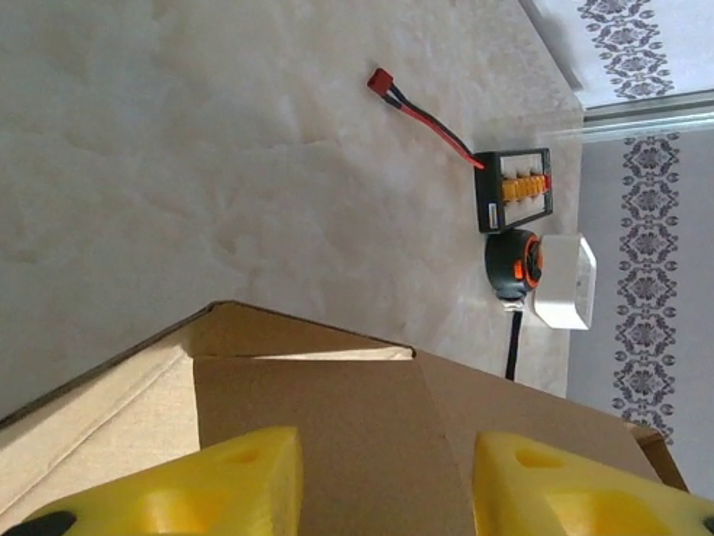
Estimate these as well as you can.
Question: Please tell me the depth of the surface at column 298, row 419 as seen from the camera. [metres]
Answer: Close to 0.123 m.

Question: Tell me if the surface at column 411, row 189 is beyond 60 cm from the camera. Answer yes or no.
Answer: No

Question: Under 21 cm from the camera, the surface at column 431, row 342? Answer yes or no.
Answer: No

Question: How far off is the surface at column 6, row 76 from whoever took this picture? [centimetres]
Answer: Somewhere near 18.5 cm.

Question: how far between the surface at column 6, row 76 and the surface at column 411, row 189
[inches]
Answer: Roughly 9.8 in.

